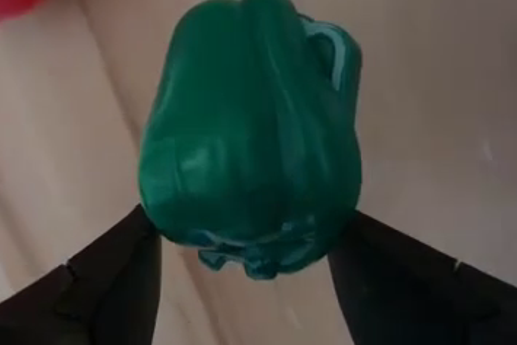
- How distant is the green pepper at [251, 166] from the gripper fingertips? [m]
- 0.031m
